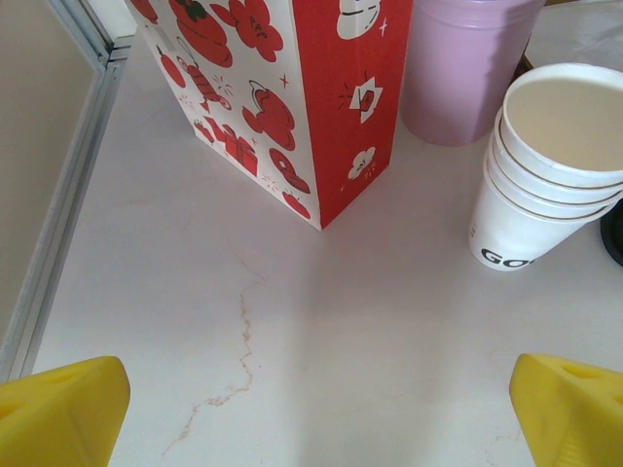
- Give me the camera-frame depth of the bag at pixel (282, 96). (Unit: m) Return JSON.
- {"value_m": 0.250}
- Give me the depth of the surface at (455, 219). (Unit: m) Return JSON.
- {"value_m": 0.371}
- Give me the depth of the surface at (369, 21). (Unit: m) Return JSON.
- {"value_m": 0.240}
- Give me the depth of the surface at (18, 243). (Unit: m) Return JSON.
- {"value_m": 0.437}
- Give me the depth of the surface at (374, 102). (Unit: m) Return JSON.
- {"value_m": 0.299}
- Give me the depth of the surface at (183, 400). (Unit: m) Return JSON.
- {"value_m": 0.318}
